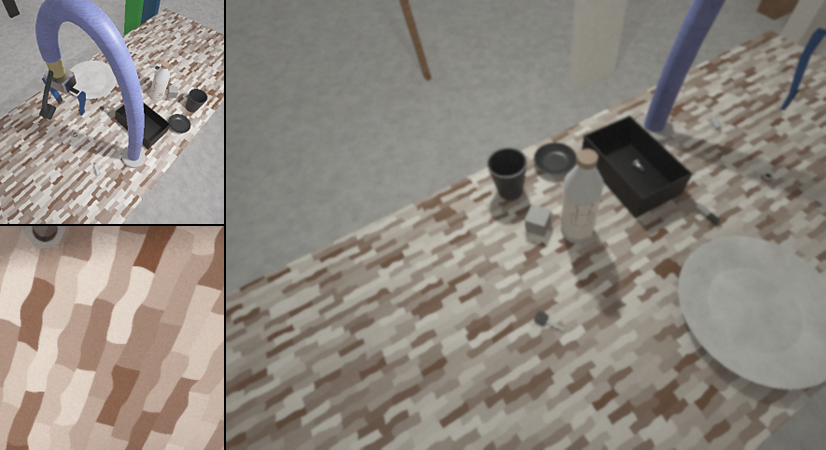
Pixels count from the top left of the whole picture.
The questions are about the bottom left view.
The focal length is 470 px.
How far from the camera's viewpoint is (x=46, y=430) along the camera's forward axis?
1.006ft

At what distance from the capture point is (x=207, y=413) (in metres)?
0.32

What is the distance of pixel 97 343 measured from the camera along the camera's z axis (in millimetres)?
282

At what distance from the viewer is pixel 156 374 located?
297 mm

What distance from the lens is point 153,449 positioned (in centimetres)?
32.4

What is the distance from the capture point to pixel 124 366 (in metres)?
0.29

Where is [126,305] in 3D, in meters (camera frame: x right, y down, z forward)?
(0.008, -0.019, 0.274)

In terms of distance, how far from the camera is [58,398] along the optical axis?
0.973 feet

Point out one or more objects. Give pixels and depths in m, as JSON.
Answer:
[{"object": "nut", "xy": [45, 240], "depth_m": 0.244}]

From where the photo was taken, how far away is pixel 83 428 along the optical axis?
0.31m
